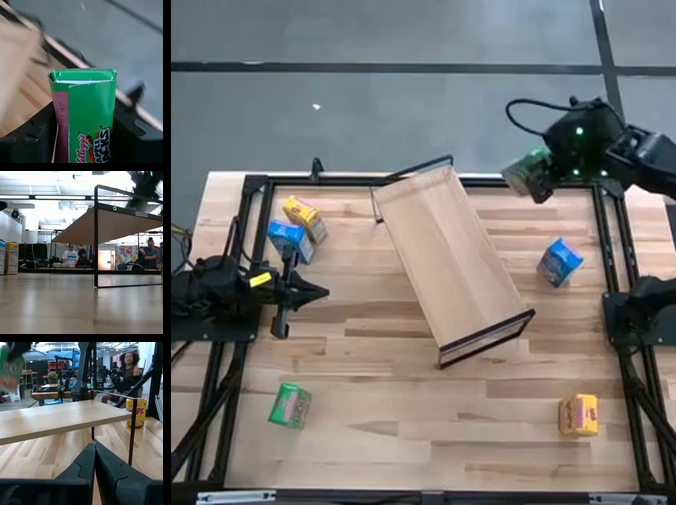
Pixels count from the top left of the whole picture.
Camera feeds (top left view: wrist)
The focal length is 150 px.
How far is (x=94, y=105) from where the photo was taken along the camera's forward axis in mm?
71

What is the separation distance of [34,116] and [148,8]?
2029 millimetres

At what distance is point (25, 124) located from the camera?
66 millimetres

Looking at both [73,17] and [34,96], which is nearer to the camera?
[34,96]

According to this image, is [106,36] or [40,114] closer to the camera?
[40,114]

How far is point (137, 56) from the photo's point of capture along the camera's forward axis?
148.0cm

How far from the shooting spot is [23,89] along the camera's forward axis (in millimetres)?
396

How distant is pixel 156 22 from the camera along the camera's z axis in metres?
1.669

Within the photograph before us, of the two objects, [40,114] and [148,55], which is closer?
[40,114]

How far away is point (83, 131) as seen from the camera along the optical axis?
72mm

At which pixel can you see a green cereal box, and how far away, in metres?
[83, 113], 0.071 metres

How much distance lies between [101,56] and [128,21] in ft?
1.806

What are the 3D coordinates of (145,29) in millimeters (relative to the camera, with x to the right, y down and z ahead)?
(667, -550, 1621)

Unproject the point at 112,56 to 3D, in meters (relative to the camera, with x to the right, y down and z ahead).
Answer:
(0.289, -0.242, 1.456)

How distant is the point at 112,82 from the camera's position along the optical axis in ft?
0.241

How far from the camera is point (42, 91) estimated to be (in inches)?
15.75

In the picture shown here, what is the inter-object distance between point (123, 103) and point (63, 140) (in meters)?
0.343

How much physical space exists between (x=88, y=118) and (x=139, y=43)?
1626mm
